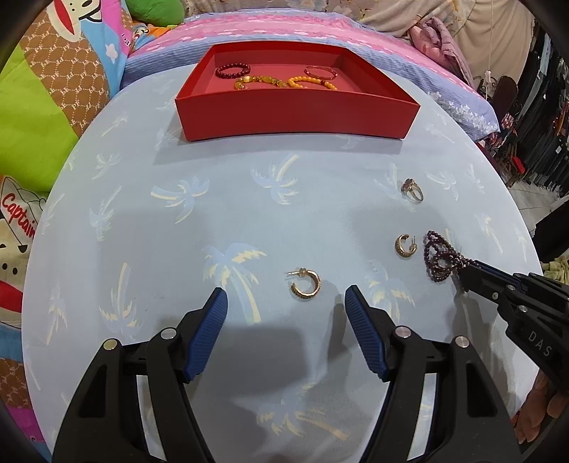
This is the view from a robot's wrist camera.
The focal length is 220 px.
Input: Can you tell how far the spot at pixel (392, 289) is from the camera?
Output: Approx. 13.3 centimetres.
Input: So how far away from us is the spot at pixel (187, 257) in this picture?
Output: Approx. 13.4 centimetres.
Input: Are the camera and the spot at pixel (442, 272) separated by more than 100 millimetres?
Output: Yes.
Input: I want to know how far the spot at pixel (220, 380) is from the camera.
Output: Approx. 9.9 centimetres.
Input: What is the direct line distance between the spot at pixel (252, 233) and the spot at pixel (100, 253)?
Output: Approx. 12.7 centimetres.
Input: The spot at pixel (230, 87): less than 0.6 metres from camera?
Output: Yes.
